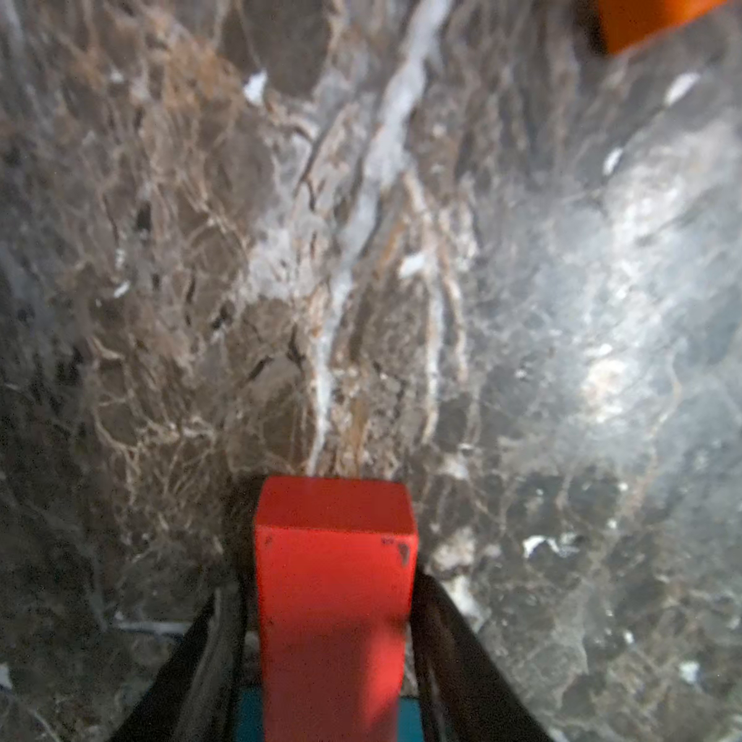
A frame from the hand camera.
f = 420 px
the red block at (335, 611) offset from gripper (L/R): right 0.3 cm
